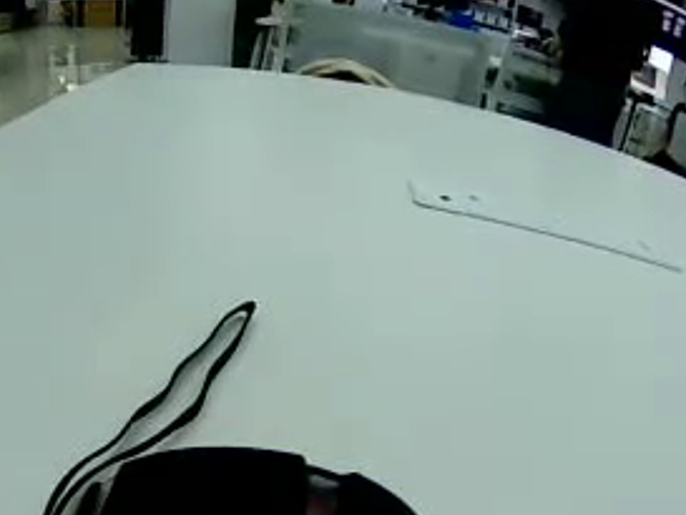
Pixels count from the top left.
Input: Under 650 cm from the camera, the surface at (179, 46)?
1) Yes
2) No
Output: 1) Yes
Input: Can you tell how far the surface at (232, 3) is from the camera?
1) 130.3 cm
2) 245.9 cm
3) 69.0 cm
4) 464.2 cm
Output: 4) 464.2 cm
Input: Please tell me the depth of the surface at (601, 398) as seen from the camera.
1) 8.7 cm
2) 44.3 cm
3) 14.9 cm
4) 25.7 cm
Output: 4) 25.7 cm
